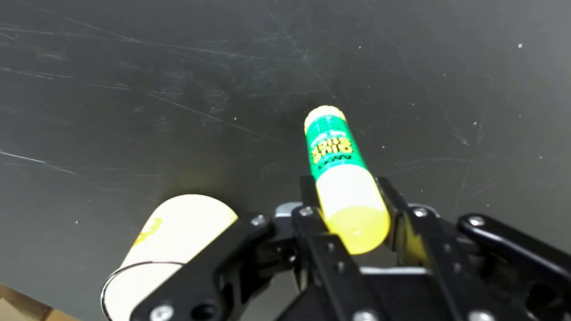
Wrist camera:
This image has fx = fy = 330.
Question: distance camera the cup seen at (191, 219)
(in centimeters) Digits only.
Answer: 25.1

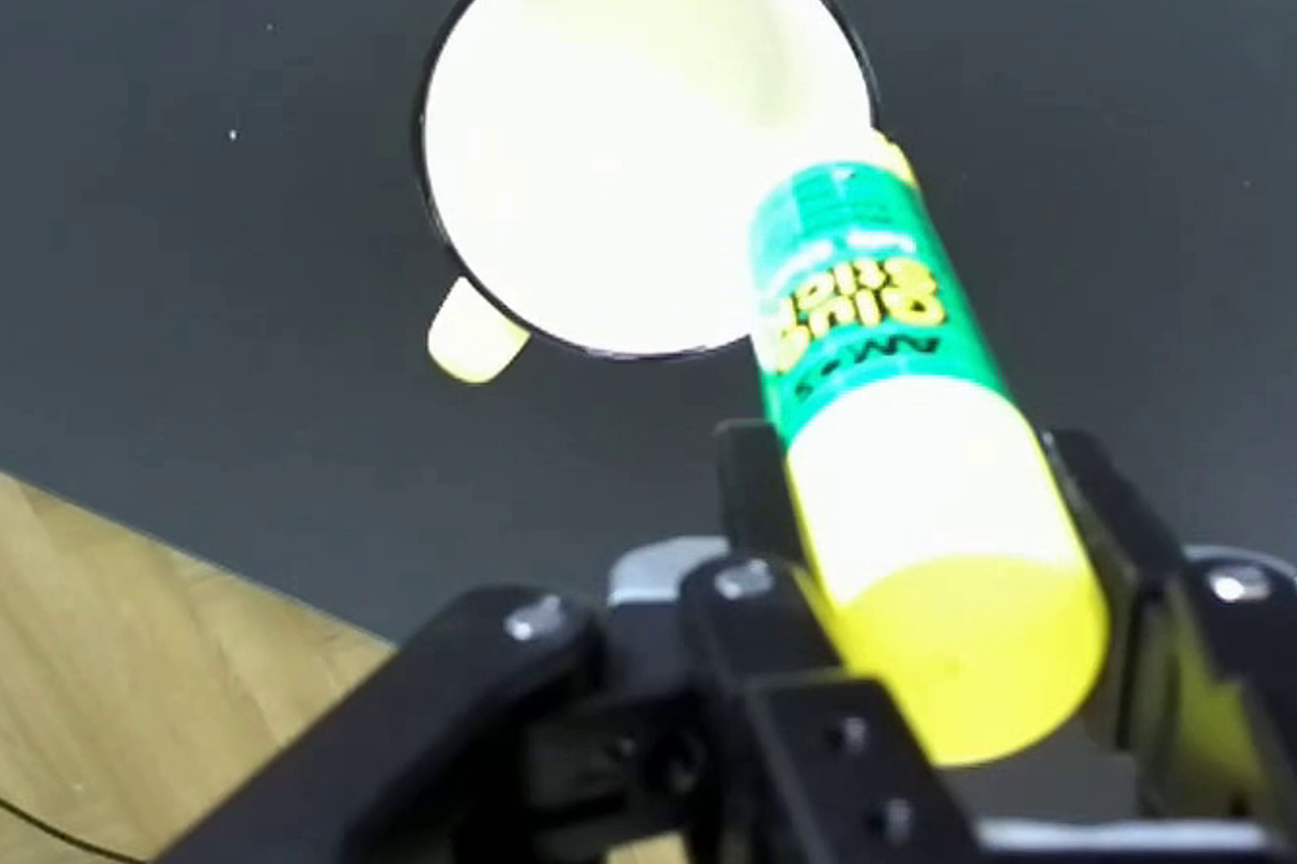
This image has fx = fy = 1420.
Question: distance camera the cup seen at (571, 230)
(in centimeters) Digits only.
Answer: 30.2

